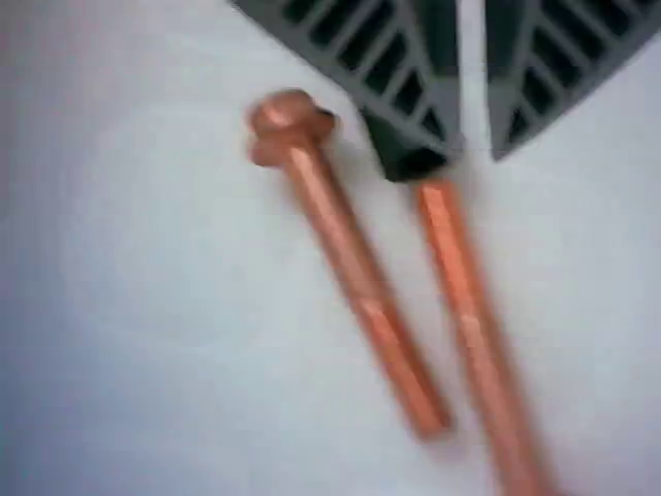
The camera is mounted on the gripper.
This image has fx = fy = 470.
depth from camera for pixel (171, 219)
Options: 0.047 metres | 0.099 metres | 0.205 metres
0.205 metres
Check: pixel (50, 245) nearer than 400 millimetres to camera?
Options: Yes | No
Yes
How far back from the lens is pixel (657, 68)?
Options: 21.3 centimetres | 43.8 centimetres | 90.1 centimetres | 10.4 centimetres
21.3 centimetres
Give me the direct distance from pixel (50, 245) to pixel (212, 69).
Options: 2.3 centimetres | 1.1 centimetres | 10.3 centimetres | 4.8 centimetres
10.3 centimetres
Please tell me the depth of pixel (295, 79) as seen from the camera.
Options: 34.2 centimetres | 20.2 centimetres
20.2 centimetres
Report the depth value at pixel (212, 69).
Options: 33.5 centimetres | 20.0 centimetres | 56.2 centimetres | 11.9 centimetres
20.0 centimetres
